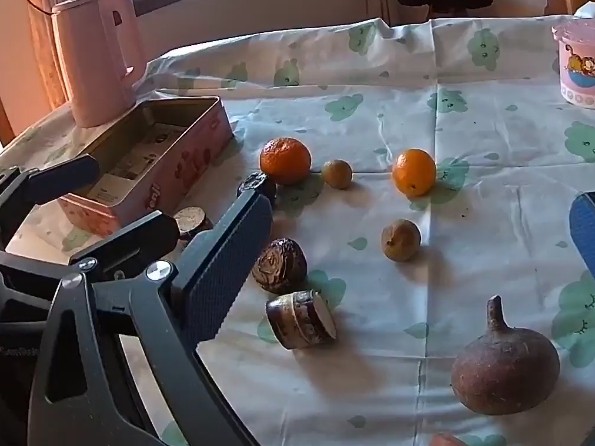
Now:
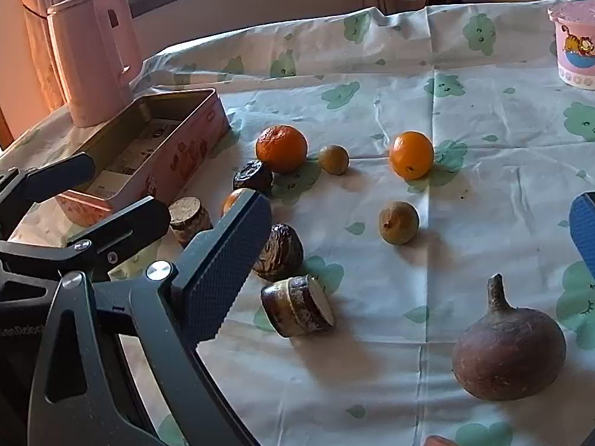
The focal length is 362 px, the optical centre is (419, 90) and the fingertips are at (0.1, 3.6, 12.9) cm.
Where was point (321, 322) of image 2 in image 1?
[324, 335]
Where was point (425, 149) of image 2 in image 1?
[427, 167]
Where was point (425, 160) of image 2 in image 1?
[428, 177]
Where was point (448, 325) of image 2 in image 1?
[447, 342]
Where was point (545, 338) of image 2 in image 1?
[540, 358]
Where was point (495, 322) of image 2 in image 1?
[493, 342]
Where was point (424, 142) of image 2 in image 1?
[427, 160]
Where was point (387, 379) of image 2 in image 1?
[388, 392]
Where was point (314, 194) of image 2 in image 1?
[317, 207]
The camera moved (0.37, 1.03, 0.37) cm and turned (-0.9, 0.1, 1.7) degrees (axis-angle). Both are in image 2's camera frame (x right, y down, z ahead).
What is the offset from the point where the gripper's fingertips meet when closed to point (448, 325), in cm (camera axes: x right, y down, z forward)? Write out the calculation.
Same point in image 1: (447, 342)
Lens distortion: too large to triangulate
Depth: about 16.1 cm
Right of the camera: about 1.5 cm
Down from the camera: about 12.4 cm
From the fingertips = (right, down, depth) - fingertips = (1.5, 12.4, 16.1) - (0.1, 3.6, 12.9) = (1.4, 8.8, 3.2) cm
Would closing now pinch that exact spot? no
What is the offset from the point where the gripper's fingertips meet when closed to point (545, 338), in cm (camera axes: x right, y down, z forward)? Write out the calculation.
Same point in image 1: (540, 358)
Lens distortion: too large to triangulate
Depth: about 11.2 cm
Right of the camera: about 5.0 cm
Down from the camera: about 9.9 cm
From the fingertips = (right, down, depth) - fingertips = (5.0, 9.9, 11.2) - (0.1, 3.6, 12.9) = (4.9, 6.3, -1.7) cm
Would closing now pinch that exact spot? no
